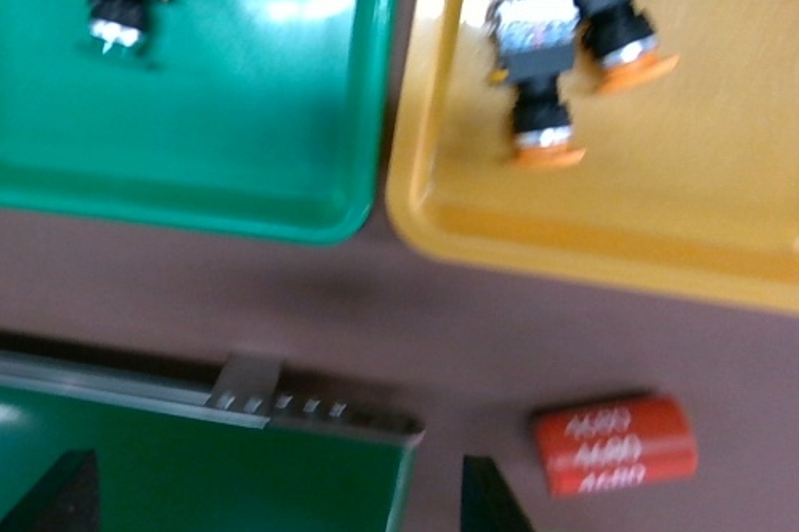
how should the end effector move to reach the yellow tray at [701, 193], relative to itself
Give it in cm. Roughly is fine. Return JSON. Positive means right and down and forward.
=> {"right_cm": 22, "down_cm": -7, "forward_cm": 18}
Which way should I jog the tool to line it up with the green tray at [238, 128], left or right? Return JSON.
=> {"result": "left"}
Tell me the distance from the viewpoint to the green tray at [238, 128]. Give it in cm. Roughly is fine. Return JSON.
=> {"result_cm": 35}
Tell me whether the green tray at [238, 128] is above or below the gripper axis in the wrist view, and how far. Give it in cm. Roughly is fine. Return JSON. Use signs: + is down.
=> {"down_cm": -10}
